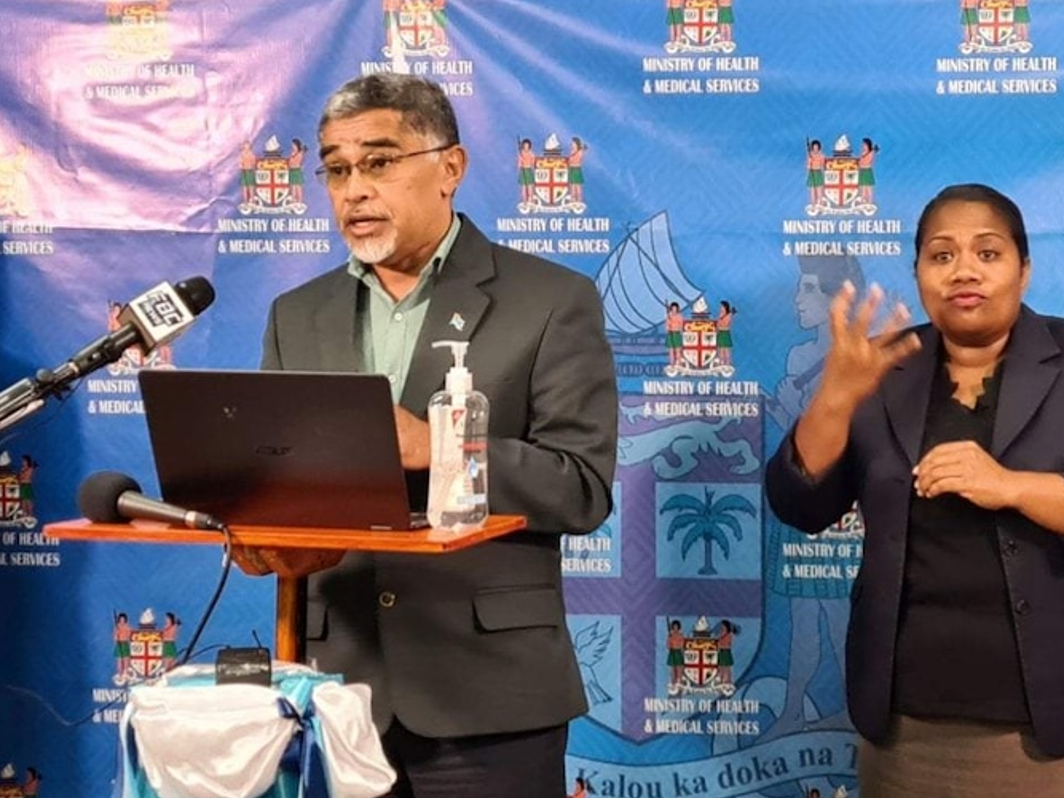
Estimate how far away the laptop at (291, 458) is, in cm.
241.0
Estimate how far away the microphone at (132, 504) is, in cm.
256.4
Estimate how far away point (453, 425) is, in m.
2.634
